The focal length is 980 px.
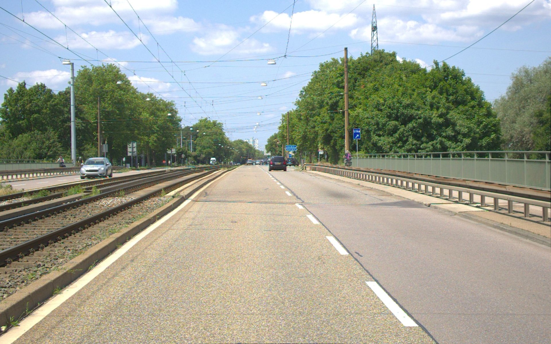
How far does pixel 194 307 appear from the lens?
974 centimetres

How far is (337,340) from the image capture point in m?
7.97

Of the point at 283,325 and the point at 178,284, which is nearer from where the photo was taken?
the point at 283,325

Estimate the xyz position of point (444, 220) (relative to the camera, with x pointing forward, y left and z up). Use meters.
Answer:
(22.66, -3.94, -1.18)

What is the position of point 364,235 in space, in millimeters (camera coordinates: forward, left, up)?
(18121, -1663, -1228)

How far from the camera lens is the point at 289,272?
41.3 feet

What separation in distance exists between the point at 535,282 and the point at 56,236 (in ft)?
29.2

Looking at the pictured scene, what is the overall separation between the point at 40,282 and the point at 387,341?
439cm

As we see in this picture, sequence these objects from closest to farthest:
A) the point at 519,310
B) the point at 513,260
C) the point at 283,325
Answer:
the point at 283,325
the point at 519,310
the point at 513,260

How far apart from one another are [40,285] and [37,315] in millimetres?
1477

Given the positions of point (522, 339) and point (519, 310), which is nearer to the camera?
point (522, 339)

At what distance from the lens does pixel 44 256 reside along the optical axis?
13.9m

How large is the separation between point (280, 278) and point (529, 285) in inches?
118

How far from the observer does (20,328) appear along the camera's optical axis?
8469 mm

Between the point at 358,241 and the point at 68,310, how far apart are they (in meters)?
8.06

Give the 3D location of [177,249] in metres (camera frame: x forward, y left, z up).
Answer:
(15.38, 1.50, -1.25)

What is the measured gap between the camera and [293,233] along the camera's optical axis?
18.4m

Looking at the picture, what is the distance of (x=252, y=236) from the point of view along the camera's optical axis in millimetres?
17672

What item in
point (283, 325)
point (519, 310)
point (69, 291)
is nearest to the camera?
point (283, 325)

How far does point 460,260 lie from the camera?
14.3 m

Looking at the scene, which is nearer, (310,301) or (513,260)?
(310,301)

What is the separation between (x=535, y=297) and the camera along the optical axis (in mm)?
10769

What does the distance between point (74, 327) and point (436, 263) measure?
6635mm
